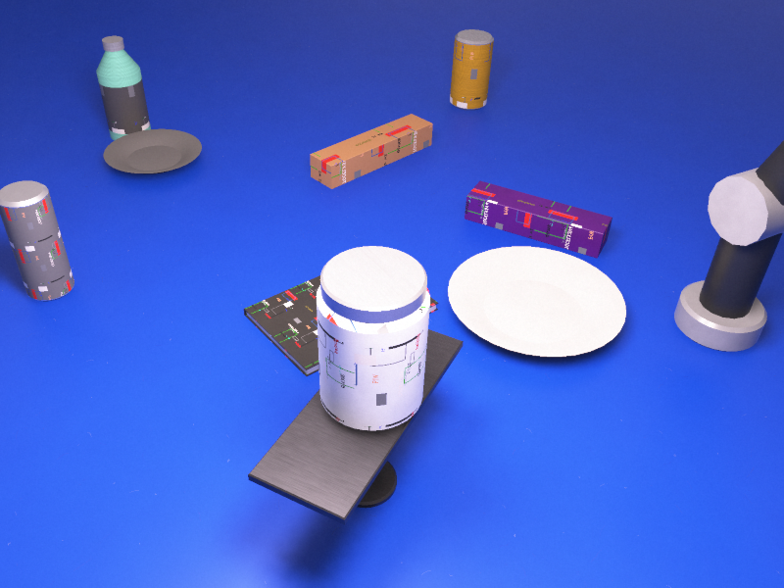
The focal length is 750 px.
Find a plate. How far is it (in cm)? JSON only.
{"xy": [537, 301], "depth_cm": 90.0}
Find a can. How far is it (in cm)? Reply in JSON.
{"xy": [35, 240], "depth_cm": 82.3}
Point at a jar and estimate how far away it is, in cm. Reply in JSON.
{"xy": [372, 336], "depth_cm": 52.9}
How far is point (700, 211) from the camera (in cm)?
108.2
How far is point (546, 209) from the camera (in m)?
0.999
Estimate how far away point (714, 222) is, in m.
0.790
